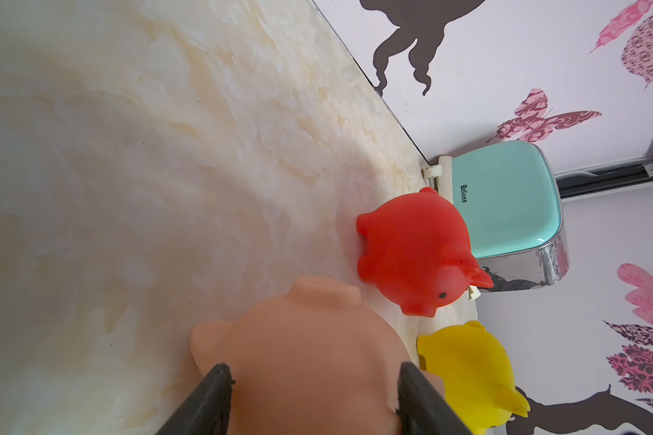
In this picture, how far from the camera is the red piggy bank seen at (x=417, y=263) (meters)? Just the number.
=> 0.241
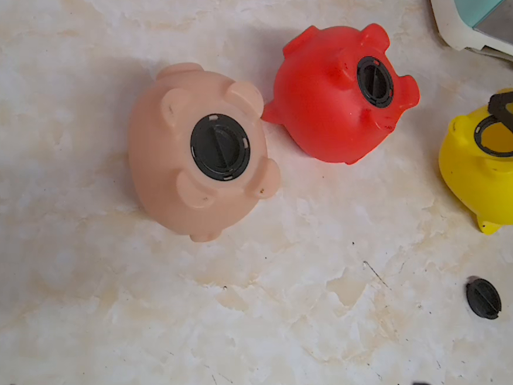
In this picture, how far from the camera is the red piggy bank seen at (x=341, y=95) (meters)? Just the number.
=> 0.319
